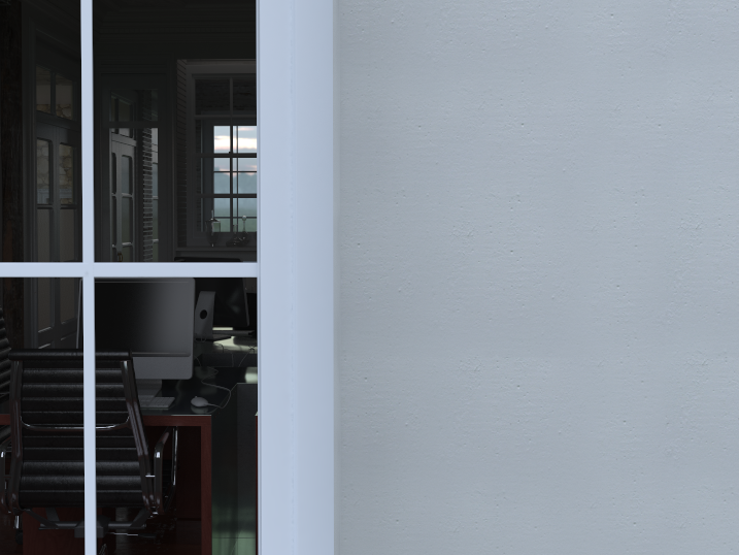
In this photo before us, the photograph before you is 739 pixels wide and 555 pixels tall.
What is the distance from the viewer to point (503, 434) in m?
1.54

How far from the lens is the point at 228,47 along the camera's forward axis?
22.7ft

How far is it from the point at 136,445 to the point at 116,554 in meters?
1.03

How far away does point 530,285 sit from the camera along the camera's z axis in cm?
152

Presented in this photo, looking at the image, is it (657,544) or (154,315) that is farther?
(154,315)

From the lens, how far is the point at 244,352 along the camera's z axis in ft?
16.1

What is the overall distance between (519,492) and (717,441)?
336 mm

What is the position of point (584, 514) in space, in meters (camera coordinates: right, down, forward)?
(0.36, 0.39, 1.55)

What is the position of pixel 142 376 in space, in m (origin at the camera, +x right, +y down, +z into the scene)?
(-0.93, 0.40, 3.74)

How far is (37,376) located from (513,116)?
2.24 m

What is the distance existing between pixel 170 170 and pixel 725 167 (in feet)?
19.3

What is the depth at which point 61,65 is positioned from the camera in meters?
6.31

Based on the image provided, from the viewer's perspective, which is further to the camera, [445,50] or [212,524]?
[212,524]

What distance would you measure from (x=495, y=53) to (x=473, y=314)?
1.42 ft

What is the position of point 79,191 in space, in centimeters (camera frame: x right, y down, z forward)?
(-218, -65, 679)

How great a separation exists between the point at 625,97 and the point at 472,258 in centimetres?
36

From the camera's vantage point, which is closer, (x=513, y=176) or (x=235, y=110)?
(x=513, y=176)

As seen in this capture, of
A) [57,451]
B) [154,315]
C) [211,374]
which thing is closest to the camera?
[57,451]

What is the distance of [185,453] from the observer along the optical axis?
4445 millimetres

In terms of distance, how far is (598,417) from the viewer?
154 cm

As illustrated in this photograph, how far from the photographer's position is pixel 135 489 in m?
3.27

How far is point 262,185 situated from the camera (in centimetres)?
139

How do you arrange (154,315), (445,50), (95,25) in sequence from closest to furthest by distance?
(445,50), (154,315), (95,25)
